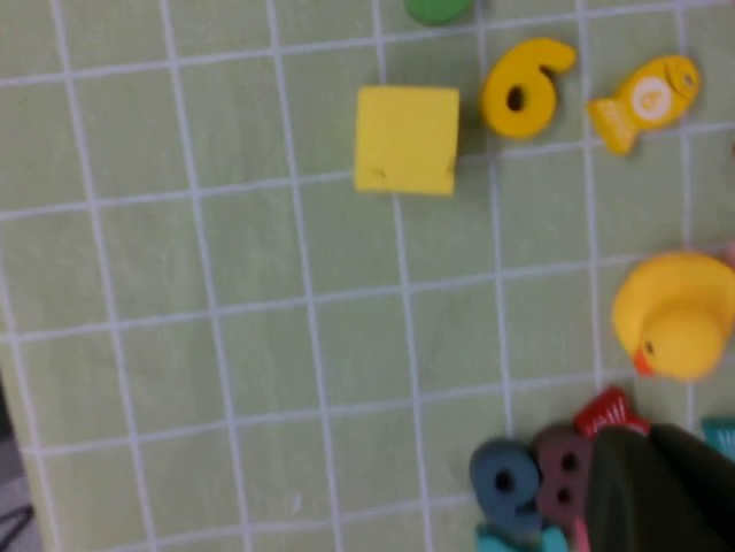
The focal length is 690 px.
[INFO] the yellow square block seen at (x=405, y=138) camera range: 10 inches.
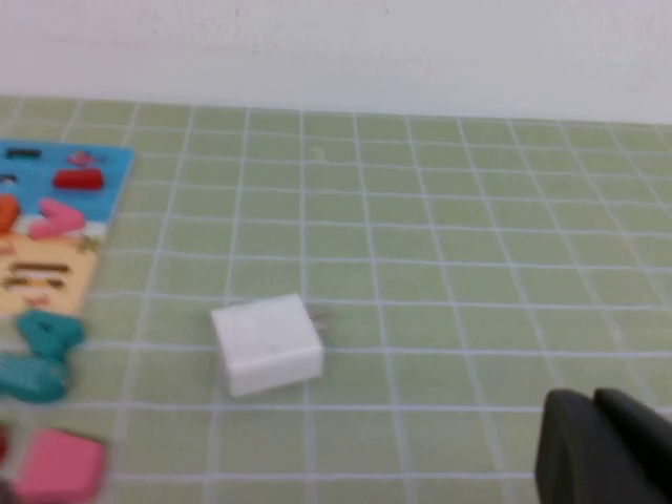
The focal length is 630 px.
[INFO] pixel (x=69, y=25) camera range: 17 inches.
